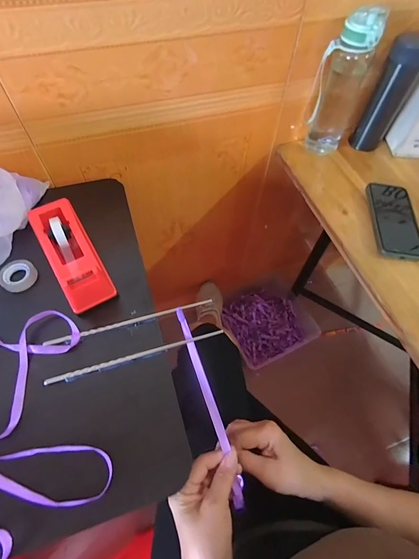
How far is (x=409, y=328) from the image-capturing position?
0.431 meters

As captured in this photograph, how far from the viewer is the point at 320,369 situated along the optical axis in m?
1.196

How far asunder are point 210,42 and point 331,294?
1.086m

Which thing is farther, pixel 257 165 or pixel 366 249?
pixel 257 165

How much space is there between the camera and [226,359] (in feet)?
1.835

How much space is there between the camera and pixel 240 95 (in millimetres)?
540

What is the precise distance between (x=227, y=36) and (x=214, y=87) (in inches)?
2.91

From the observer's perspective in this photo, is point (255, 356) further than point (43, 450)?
Yes

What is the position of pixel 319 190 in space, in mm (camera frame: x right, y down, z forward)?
(216, -174, 578)

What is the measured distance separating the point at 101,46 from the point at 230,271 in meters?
0.817

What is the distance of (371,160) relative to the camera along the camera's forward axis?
62.8 cm

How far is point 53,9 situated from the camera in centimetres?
35.9

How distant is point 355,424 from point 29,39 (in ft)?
4.411

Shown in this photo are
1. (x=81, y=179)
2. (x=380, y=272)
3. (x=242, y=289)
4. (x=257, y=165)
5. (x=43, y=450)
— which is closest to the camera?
(x=43, y=450)

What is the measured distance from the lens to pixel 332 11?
1.535 feet

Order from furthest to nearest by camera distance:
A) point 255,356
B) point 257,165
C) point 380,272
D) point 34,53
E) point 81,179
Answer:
point 255,356, point 257,165, point 81,179, point 380,272, point 34,53

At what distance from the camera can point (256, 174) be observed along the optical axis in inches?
27.72

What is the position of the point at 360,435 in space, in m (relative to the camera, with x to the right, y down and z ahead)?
(0.544, 0.564, 1.067)

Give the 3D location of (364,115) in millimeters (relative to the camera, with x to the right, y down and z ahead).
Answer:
(321, -339, 608)

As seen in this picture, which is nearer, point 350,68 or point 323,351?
point 350,68

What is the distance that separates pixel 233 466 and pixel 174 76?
55.9 cm

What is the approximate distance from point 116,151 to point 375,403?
47.70 inches

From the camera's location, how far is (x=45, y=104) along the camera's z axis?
444 mm
